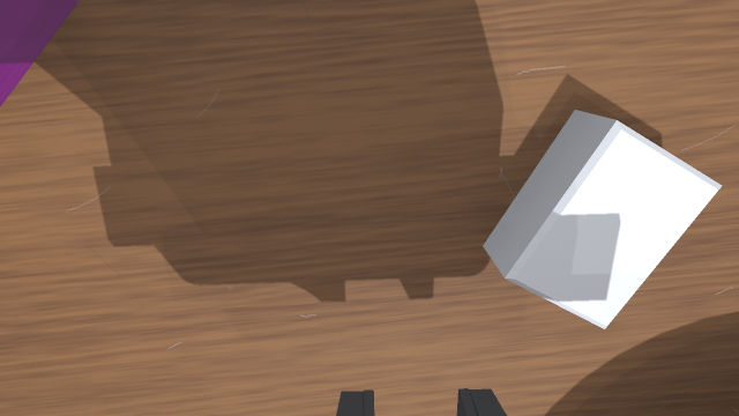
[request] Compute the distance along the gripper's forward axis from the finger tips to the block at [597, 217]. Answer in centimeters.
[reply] around 1.6 centimeters
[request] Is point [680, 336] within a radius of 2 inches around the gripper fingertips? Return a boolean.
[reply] false
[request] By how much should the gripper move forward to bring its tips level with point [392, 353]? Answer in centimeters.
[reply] around 3.8 centimeters
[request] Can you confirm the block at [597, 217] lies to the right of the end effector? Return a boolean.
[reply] true
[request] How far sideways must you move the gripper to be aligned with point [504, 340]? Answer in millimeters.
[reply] right: 31 millimeters
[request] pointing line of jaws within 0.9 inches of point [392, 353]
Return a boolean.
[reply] true
